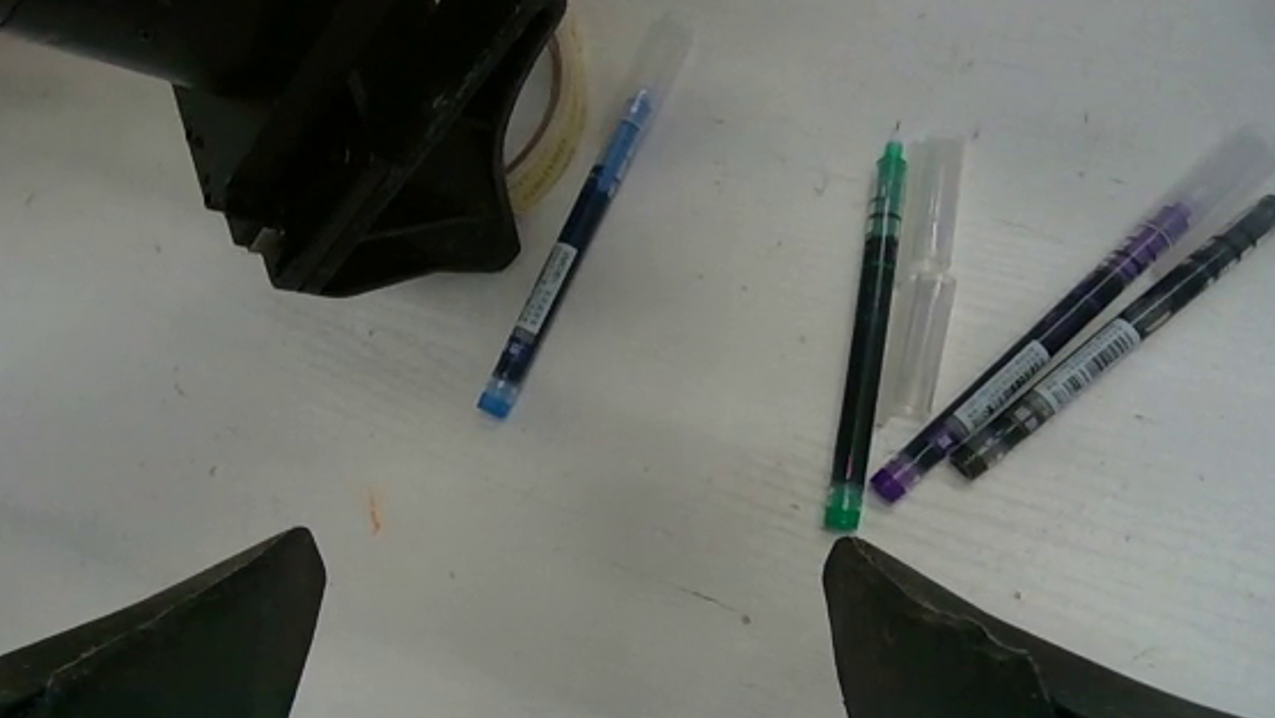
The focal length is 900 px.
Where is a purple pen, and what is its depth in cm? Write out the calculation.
Location: (1241, 159)
Opposite edges: (878, 492), (1266, 141)
Size in pixels = √((1266 − 878)² + (492 − 141)²) = 523 px
Real size ≈ 14.6 cm
Depth = focal length × real size ÷ size in pixels = 900 × 14.6 ÷ 523 = 25.1 cm
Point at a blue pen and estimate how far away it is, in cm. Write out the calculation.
Location: (666, 49)
Opposite edges: (485, 412), (678, 23)
Size in pixels = √((678 − 485)² + (412 − 23)²) = 434 px
Real size ≈ 14.4 cm
Depth = focal length × real size ÷ size in pixels = 900 × 14.4 ÷ 434 = 29.9 cm
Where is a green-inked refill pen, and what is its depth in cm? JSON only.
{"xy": [886, 214], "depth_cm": 26.1}
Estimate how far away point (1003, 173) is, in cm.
26.2
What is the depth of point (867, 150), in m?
0.273
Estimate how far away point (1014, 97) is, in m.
0.265
